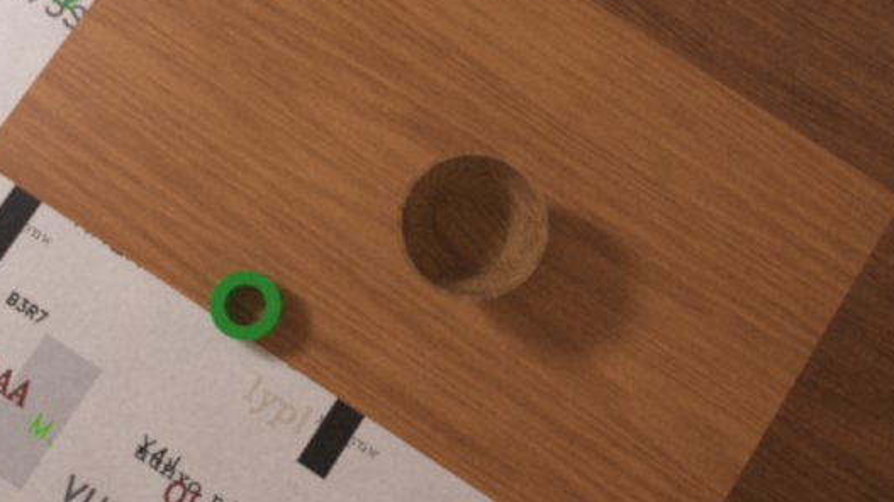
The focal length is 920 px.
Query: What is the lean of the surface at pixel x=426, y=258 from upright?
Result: 26°
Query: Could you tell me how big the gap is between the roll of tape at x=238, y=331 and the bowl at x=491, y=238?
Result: 4 in
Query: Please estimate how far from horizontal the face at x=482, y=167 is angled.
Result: 69°
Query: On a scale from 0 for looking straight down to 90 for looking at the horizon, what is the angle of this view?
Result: 6°
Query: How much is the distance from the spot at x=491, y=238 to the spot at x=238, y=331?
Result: 8 in
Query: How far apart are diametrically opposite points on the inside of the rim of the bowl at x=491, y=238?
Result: 4 in
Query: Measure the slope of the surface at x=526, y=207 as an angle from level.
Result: 66°
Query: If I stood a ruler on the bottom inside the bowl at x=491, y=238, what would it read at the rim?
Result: 2 in
